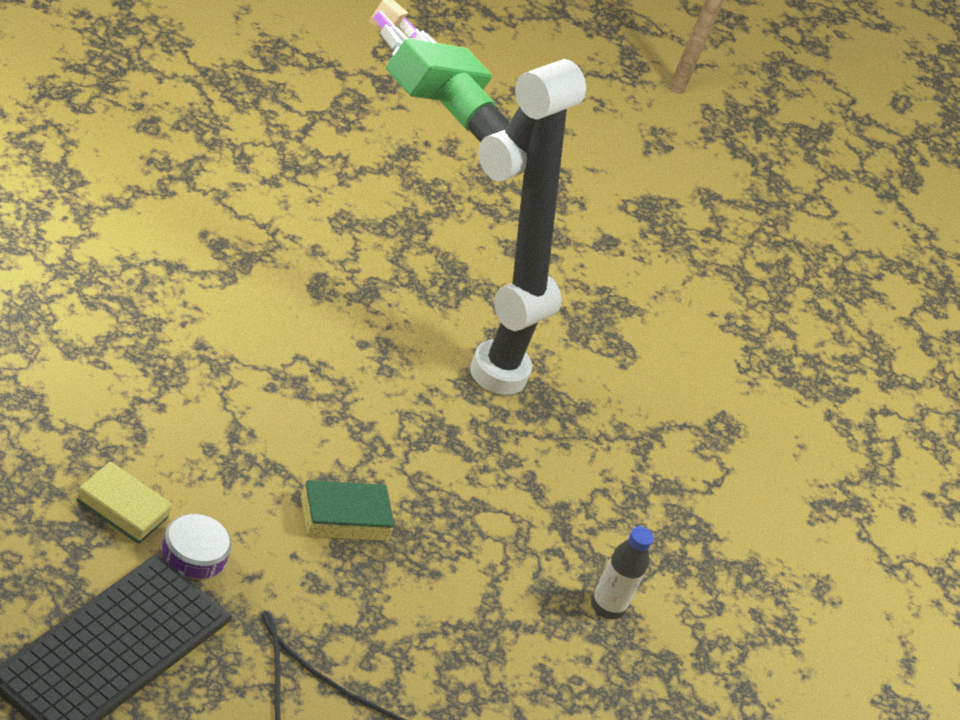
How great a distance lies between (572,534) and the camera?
347.0cm

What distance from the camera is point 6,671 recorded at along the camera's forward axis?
302.1 cm

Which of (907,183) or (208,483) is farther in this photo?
(907,183)

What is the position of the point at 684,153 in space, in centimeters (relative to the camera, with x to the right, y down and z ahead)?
(33.0, -33.4, 415.4)

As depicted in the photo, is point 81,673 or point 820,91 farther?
point 820,91

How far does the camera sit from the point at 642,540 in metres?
3.294

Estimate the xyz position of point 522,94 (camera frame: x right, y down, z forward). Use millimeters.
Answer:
(56, -349, 3377)

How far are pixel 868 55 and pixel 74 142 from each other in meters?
1.500

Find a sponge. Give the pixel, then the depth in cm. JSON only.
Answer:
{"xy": [124, 502], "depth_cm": 324.6}

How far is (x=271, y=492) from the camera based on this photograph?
3368 mm

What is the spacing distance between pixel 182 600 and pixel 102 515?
0.167 metres

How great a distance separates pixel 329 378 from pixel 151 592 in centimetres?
50.3

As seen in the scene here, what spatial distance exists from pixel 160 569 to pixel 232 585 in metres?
0.097

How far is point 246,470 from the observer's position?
3383 mm

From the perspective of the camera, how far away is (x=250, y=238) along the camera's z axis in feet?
12.173

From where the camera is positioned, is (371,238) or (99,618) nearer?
(99,618)

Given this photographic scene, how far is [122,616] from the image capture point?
10.268ft

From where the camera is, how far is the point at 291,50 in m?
4.053
